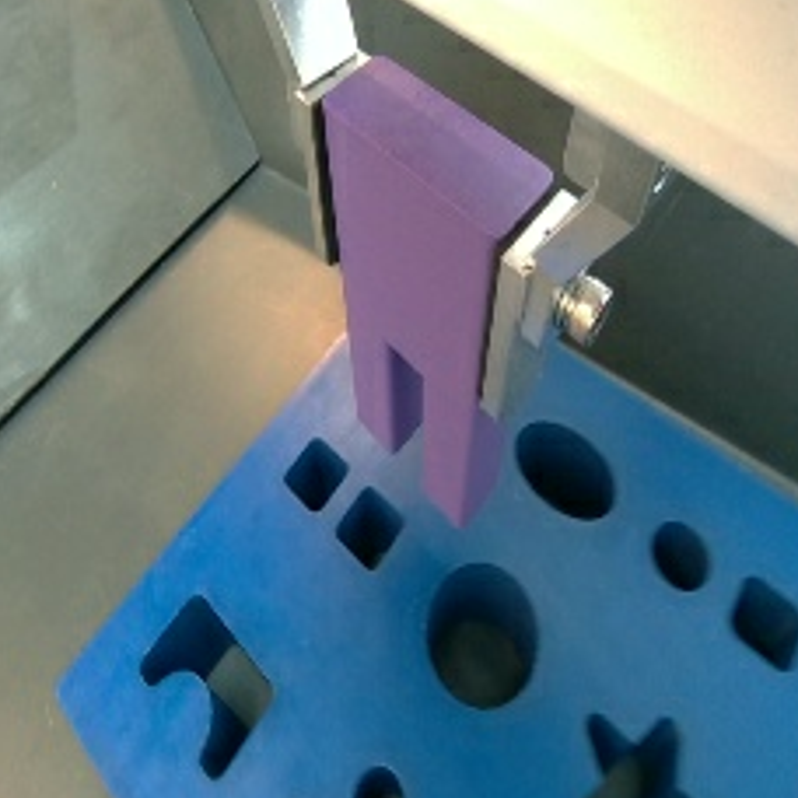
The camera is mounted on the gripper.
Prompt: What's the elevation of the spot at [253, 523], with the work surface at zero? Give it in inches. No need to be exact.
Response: 2 inches.

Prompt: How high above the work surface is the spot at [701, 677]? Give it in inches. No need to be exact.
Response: 2 inches.

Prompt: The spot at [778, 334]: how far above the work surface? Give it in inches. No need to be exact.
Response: 2 inches.

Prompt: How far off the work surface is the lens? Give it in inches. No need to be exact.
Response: 10 inches.

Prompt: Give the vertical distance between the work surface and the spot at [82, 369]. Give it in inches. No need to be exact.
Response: 0 inches.

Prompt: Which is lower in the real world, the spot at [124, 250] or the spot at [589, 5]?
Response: The spot at [124, 250].

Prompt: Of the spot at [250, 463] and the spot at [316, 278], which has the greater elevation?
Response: The spot at [250, 463].

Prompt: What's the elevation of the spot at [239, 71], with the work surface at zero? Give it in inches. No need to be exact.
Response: 2 inches.

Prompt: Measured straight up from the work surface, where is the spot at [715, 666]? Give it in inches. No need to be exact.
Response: 2 inches.

